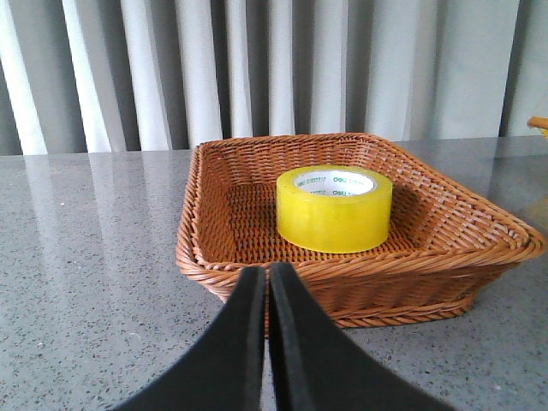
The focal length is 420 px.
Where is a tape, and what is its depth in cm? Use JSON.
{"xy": [331, 207], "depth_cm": 35.9}
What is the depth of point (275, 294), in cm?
9.7
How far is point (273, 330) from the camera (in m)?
0.100
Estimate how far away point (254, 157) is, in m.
0.547
